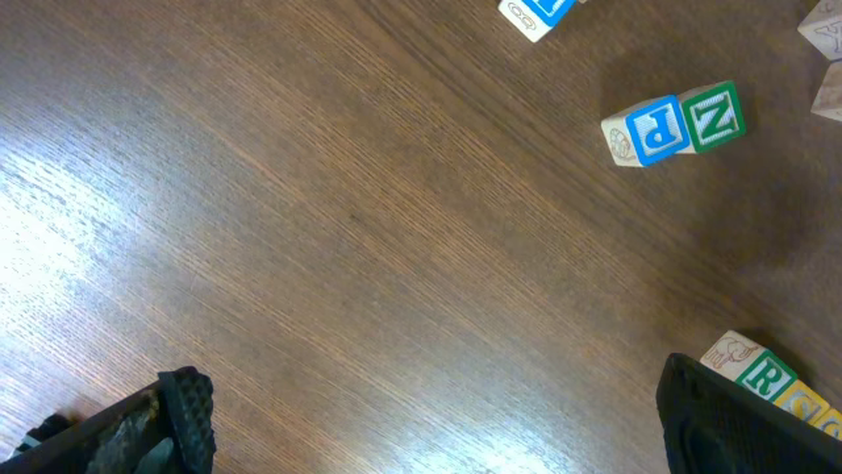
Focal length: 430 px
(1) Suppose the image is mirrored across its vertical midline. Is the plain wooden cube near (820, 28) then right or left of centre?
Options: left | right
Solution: left
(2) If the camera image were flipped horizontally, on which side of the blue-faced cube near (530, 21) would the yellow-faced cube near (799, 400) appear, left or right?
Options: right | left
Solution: left
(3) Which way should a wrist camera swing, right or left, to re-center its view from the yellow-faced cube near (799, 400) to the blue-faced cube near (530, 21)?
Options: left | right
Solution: left
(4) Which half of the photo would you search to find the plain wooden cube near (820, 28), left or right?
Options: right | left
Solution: right
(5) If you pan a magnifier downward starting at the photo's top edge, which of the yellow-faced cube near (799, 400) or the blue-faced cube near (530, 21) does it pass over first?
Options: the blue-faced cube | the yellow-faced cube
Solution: the blue-faced cube
